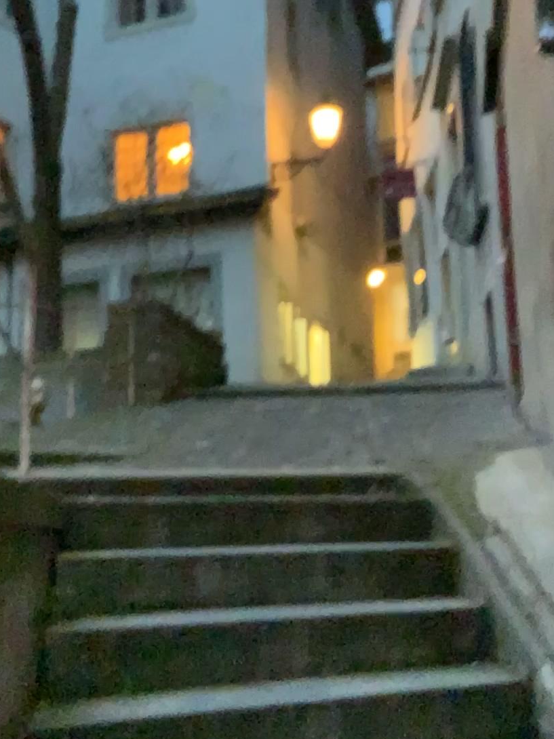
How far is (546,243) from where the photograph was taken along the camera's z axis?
3.95 metres

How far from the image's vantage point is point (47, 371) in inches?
157

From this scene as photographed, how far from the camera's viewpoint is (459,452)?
4.53m

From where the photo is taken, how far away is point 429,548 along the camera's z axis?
3832mm

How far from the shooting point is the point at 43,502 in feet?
9.04

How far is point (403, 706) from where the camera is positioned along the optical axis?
3.00 meters

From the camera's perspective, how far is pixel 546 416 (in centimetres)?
438

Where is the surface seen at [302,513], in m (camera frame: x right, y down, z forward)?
(0.09, 0.53, 4.07)

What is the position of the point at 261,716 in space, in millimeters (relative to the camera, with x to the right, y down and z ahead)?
(-38, 892, 2853)

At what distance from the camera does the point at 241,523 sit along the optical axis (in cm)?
391

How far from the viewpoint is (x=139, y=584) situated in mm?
3327

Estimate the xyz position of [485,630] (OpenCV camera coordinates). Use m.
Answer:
(0.65, 0.81, 3.40)
